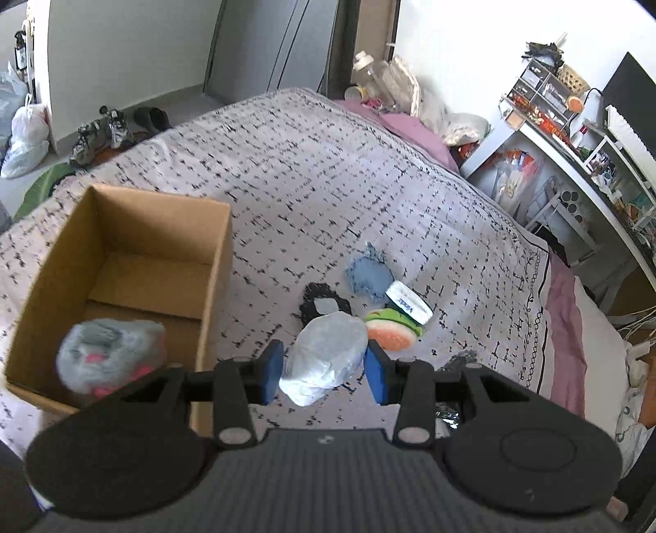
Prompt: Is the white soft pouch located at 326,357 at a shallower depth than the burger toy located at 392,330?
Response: Yes.

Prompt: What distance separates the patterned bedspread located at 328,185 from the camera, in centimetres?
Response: Close to 48.1 cm.

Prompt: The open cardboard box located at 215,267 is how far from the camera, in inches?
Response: The depth is 8.7 in.

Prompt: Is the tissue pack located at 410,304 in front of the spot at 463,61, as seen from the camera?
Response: Yes.

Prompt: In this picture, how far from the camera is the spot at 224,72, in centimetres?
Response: It's 133.0 cm away.

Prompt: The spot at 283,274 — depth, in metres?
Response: The spot at 283,274 sits about 0.348 m away.

